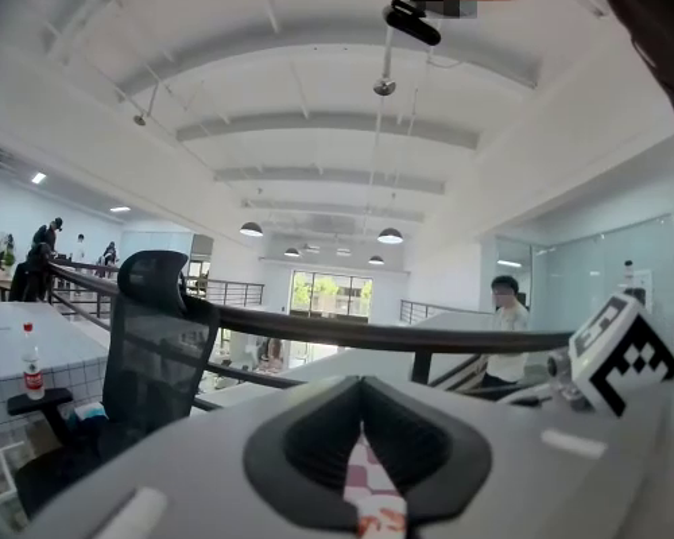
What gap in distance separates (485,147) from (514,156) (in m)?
0.70

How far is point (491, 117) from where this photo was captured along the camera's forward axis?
2058mm

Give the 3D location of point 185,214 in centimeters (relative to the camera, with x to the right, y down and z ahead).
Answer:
(-324.0, -117.2, 380.4)

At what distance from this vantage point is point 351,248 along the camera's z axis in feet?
18.36

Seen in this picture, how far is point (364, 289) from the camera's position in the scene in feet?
17.67

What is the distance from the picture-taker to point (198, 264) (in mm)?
4751

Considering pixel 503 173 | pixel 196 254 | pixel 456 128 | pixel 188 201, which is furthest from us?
pixel 196 254

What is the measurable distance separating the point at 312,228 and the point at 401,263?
104.91 inches

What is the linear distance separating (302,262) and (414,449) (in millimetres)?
5637

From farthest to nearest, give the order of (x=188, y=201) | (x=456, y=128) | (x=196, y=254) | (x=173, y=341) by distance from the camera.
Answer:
(x=196, y=254)
(x=188, y=201)
(x=456, y=128)
(x=173, y=341)

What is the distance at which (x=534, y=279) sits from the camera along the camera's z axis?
9.215 ft

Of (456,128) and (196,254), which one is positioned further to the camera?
(196,254)

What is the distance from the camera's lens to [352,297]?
17.534 ft

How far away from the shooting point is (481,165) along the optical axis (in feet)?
8.57

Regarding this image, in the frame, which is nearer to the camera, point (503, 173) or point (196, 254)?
point (503, 173)

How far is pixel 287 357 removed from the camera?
6.05 metres

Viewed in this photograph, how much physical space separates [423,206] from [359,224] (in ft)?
5.83

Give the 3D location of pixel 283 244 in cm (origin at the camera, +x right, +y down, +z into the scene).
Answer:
(-154.8, -72.7, 584.4)

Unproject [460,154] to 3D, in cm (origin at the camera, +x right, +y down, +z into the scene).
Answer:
(207.9, -202.4, 287.9)

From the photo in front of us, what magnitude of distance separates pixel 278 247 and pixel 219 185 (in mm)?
2286

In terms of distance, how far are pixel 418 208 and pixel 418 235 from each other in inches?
32.90

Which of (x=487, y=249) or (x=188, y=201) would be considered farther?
(x=188, y=201)

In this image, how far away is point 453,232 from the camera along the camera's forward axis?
11.936 feet
